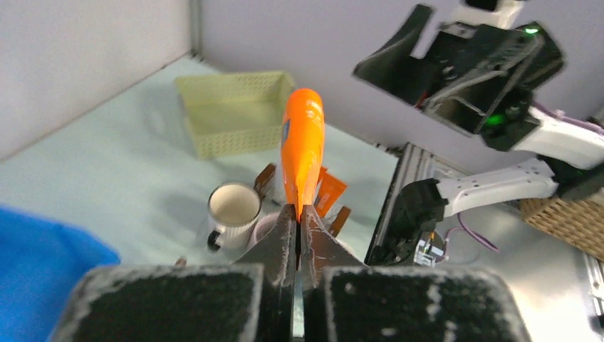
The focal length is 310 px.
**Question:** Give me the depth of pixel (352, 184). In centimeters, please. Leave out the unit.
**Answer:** 75.0

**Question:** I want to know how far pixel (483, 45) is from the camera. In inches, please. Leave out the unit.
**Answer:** 11.1

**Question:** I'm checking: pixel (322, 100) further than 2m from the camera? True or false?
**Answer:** false

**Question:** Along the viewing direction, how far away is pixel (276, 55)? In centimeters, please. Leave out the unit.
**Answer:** 89.4

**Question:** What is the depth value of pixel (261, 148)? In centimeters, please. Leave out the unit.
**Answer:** 73.4

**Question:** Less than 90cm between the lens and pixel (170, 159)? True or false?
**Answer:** true

